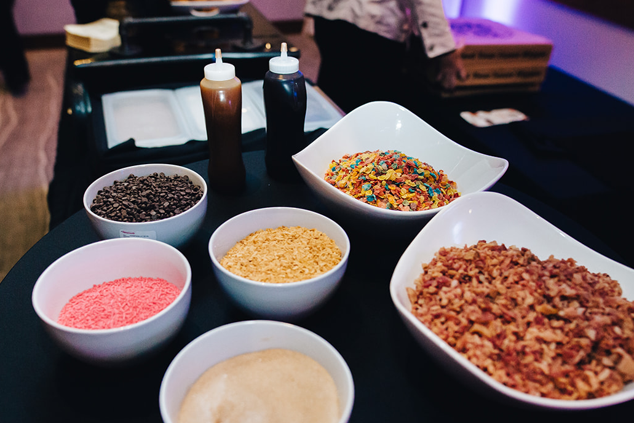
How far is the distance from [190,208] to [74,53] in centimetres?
141

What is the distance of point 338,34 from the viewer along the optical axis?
2416mm

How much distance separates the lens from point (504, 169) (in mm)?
1080

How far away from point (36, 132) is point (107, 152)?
2342mm

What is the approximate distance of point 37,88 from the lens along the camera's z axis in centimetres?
409

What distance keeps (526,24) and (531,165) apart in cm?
172

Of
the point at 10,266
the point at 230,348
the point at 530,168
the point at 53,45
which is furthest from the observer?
the point at 53,45

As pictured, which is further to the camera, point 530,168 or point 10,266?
point 10,266

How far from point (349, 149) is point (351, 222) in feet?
1.05

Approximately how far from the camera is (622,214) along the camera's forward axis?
5.75 ft

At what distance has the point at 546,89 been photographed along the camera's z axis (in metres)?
2.65

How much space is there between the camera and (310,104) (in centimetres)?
186

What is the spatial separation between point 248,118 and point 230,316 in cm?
102

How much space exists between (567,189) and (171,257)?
1.38m

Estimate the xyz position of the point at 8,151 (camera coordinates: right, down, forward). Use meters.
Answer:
(-1.89, -0.36, 3.17)

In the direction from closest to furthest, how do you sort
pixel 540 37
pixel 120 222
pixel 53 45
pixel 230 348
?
pixel 230 348, pixel 120 222, pixel 540 37, pixel 53 45

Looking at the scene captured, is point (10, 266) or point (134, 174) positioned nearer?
point (134, 174)

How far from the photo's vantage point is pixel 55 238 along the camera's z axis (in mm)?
1061

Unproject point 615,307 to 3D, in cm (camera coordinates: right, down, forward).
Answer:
(45, 15, 79)

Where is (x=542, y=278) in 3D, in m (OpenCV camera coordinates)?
(0.35, 0.11, 0.82)

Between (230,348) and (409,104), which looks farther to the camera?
(409,104)

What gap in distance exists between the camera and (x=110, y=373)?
75 centimetres

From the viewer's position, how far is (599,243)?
1.11 metres
